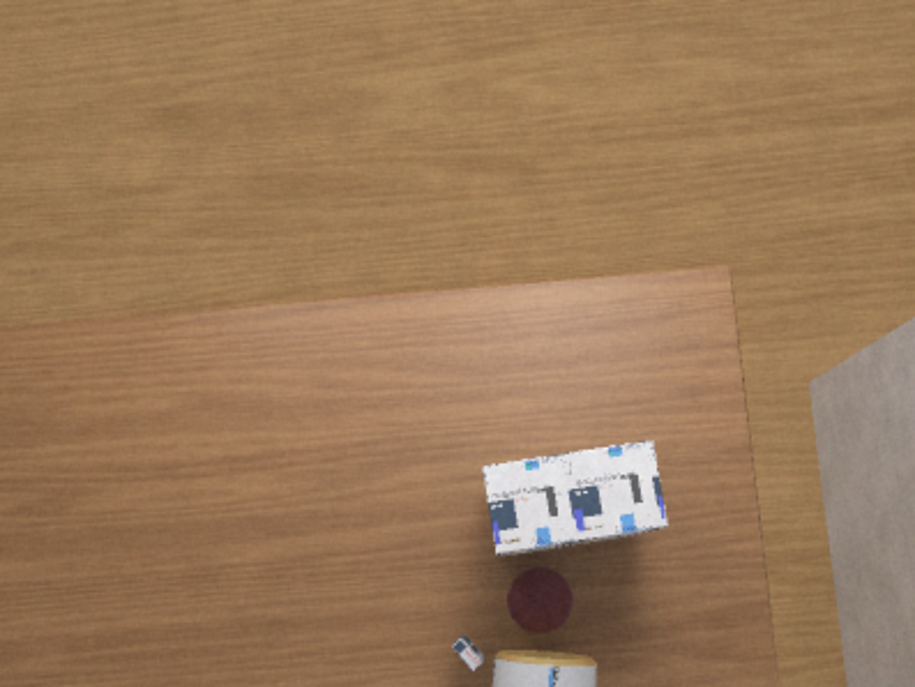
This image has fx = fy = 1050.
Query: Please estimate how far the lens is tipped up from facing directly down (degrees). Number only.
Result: 13
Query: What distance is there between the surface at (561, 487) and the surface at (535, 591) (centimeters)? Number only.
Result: 15
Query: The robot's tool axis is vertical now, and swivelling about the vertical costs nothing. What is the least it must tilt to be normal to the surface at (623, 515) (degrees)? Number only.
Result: 0
